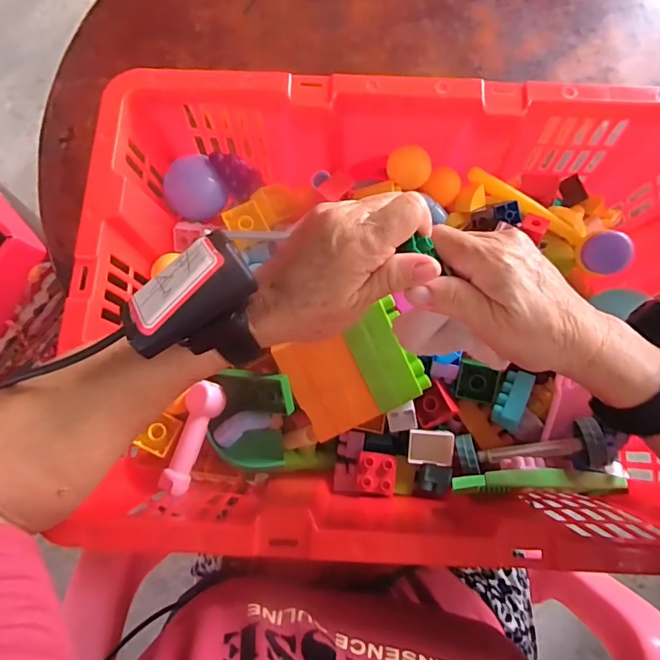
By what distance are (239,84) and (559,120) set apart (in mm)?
261

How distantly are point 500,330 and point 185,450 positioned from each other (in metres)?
0.26

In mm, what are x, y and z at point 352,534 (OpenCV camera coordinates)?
(15, 131, 303)

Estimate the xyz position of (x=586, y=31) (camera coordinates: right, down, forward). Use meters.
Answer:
(0.309, -0.360, 0.569)

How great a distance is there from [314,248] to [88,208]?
0.20 meters

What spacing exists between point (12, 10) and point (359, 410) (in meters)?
1.42

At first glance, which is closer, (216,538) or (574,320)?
(574,320)

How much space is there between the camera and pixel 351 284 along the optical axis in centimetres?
25.7

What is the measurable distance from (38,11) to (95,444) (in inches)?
53.74

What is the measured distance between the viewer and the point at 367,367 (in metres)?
0.37

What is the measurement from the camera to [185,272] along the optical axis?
23.4 centimetres

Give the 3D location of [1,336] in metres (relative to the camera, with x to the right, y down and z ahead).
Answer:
(-0.363, 0.008, 0.523)

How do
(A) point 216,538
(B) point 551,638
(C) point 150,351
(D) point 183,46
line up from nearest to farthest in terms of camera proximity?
(C) point 150,351 → (A) point 216,538 → (D) point 183,46 → (B) point 551,638

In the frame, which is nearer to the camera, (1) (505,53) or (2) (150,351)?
(2) (150,351)

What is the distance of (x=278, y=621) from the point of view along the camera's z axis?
29.4 cm

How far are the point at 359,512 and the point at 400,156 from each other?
11.75 inches

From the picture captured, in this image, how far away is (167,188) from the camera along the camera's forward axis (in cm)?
42.9

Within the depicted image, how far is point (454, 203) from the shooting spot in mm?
428

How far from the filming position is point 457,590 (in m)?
0.44

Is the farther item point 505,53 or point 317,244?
point 505,53

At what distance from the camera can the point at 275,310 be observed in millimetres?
269

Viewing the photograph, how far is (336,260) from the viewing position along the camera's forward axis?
0.828 feet

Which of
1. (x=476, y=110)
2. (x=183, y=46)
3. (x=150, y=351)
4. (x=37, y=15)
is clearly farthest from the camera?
(x=37, y=15)
